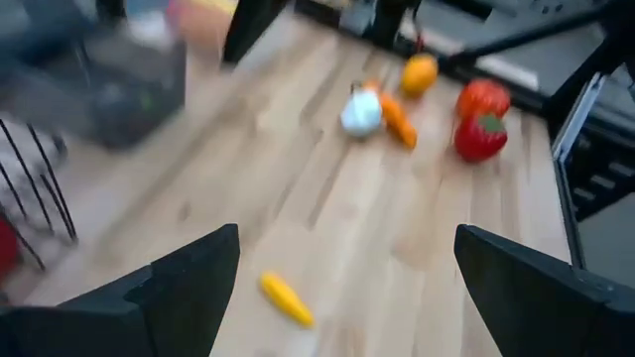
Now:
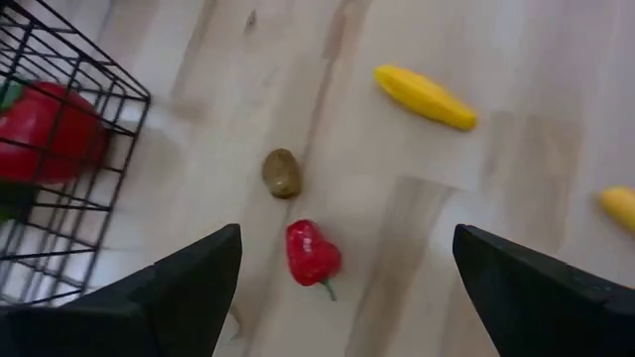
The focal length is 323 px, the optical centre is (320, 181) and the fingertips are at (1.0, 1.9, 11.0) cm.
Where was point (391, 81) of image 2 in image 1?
[272, 289]
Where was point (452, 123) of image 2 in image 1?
[300, 322]
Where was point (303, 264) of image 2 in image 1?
out of view
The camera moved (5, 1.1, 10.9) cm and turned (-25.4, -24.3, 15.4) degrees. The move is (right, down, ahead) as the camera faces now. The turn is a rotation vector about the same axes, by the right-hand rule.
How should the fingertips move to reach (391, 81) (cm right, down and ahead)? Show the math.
In image 1: (272, 289)
Lens distortion: small
Corrected for the turn = (272, 289) rotated by (25.4, 24.3, -15.4) degrees = (422, 132)
Parallax in y = 132 - 81 = 51 px
Pixels from centre = 132 - 181 = -49 px
Depth = (focal length * move down - pixels from centre * move ahead) / parallax = (323 * 1.1 - (-49) * 10.9) / 51 = (355.3 - (-534.1)) / 51 = 889.4 / 51 = 17.4 cm
Right of the camera = (x - centre x) * depth / focal length = (391 - 320) * 17.4 / 323 = 3.8 cm
Down from the camera = (y - centre y) * depth / focal length = (81 - 181) * 17.4 / 323 = -5.4 cm
Offset = (right, down, depth) - fingertips = (3.8, -5.4, 17.4) - (1.0, 1.9, 11.0) = (2.8, -7.3, 6.4) cm
Between the fingers? no
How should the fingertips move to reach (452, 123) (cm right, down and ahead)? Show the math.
In image 1: (300, 322)
Lens distortion: small, but there's too little parallax to triangulate reliably
Depth ≈ 17.5 cm
Right of the camera = (x - centre x) * depth / focal length = (452 - 320) * 17.5 / 323 = 7.2 cm
Down from the camera = (y - centre y) * depth / focal length = (123 - 181) * 17.5 / 323 = -3.1 cm
Offset = (right, down, depth) - fingertips = (7.2, -3.1, 17.5) - (1.0, 1.9, 11.0) = (6.2, -5.0, 6.5) cm
Between the fingers? no
